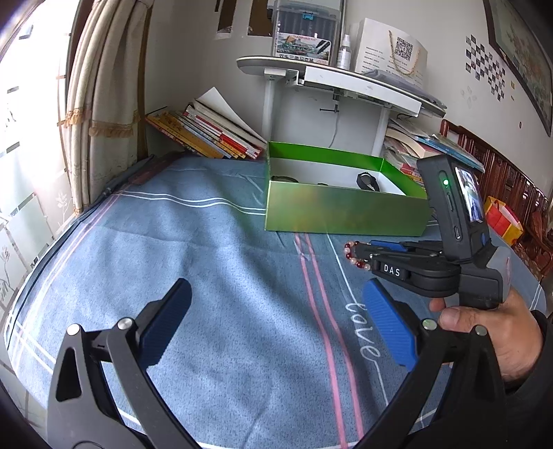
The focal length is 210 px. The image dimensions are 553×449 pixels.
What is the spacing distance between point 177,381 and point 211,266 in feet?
0.421

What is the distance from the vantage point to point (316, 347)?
15.2 centimetres

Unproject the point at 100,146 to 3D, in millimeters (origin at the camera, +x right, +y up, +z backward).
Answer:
(-300, 123, -254)

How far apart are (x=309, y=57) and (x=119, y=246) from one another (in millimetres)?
507

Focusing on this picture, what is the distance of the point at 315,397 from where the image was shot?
0.116 m

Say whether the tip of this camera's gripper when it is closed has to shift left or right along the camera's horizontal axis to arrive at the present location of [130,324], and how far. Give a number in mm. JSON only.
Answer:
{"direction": "left", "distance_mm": 57}

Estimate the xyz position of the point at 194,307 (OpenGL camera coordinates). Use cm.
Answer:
(-7.5, -8.1, -17.4)

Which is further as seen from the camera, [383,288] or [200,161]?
[200,161]

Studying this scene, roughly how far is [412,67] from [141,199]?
2.391 feet

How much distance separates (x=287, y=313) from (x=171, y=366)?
11.3 centimetres

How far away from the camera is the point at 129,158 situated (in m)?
0.354

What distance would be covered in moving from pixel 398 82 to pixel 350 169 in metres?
0.238

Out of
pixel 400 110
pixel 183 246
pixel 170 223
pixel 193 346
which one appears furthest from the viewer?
pixel 400 110

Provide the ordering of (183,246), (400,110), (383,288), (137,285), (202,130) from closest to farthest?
(383,288), (137,285), (183,246), (400,110), (202,130)

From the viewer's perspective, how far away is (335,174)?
0.442 meters

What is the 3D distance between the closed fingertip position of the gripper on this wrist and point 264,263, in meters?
0.102

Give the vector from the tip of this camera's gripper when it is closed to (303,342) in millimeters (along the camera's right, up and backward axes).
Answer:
(23, -69, -26)

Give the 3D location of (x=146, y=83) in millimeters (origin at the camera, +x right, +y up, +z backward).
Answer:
(-301, 316, -349)

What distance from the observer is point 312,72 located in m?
0.287

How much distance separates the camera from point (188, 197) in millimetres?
332

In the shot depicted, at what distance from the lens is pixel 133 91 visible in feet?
0.941

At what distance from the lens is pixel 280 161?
427 mm

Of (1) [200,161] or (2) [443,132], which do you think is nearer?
(1) [200,161]

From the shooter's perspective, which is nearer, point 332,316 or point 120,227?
point 332,316

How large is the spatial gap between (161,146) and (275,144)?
317 mm

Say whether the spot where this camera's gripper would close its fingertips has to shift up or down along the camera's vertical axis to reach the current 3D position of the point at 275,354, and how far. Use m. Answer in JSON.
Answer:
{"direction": "down", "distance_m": 0.074}

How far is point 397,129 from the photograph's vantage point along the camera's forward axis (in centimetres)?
48.9
